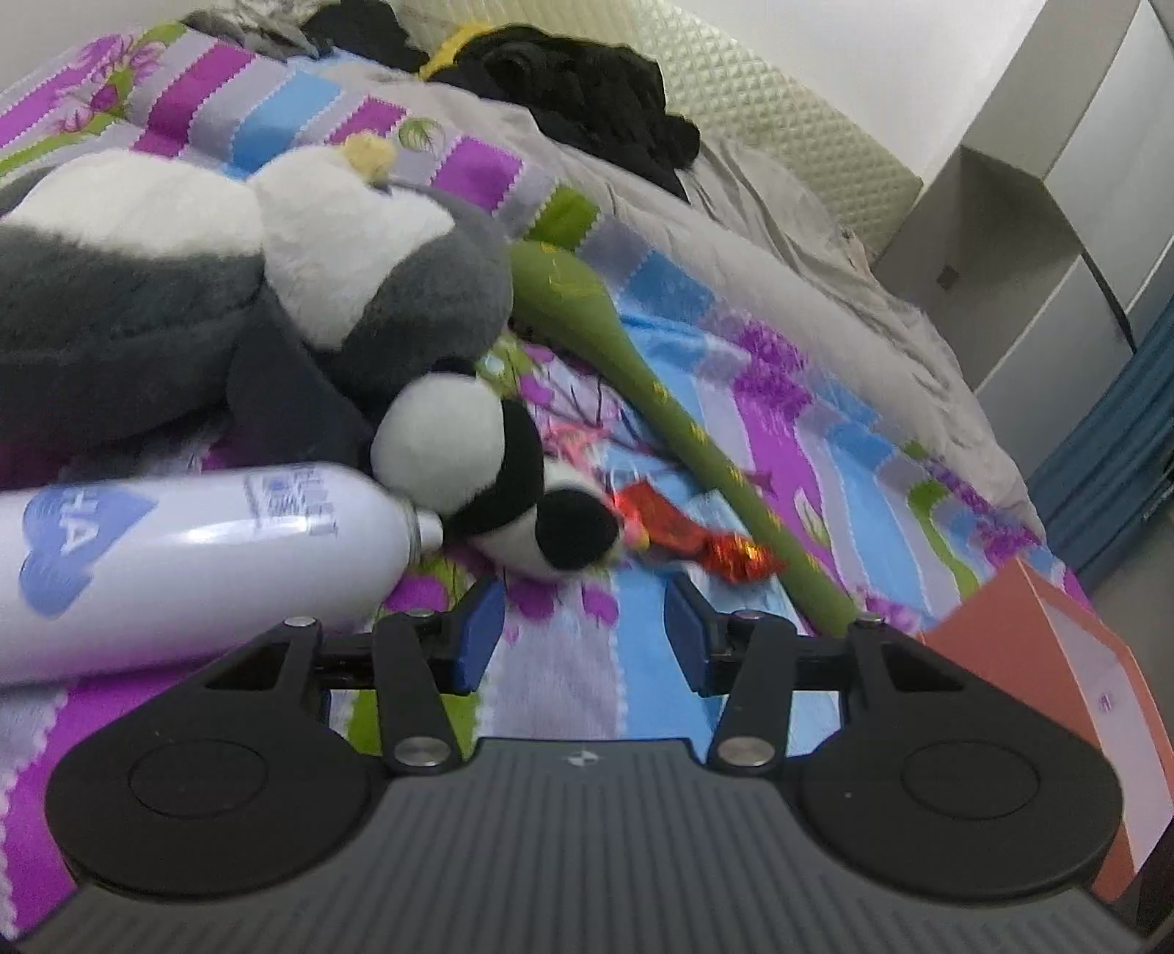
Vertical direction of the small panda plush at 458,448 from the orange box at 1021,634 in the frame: up
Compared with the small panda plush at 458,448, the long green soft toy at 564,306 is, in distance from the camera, farther.
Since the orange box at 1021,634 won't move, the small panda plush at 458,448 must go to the right in the image to meet it.
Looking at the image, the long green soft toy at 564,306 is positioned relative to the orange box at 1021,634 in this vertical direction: up.
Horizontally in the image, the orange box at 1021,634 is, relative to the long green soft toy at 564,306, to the right.
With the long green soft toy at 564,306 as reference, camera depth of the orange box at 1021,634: closer.
